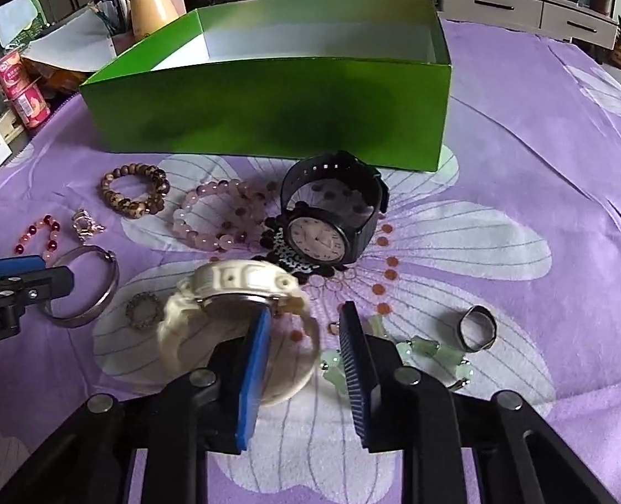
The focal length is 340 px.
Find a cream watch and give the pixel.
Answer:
(232, 315)

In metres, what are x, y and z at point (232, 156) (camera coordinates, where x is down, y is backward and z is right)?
(-0.068, -0.233, -0.056)

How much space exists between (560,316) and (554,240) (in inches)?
1.96

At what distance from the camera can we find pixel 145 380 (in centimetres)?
14.0

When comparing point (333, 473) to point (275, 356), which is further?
point (275, 356)

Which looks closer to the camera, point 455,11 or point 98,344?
point 98,344

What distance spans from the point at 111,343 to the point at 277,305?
0.331ft

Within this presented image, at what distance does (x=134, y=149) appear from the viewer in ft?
0.83

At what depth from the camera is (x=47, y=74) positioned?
0.33m

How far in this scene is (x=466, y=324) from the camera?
14.3 cm

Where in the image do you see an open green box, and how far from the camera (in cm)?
[271,116], 19.8 cm

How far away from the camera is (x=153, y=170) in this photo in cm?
22.5

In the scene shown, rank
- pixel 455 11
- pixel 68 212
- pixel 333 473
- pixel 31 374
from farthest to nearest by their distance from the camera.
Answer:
pixel 455 11, pixel 68 212, pixel 31 374, pixel 333 473

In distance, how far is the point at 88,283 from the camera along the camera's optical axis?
178 millimetres

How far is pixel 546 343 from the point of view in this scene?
0.421 ft

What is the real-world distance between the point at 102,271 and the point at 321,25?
32.2 cm

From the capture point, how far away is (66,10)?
5.591 feet

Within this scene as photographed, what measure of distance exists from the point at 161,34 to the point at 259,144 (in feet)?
0.68

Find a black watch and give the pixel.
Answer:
(332, 216)

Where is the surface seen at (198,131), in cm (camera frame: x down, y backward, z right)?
(-8.4, -22.1, -7.9)
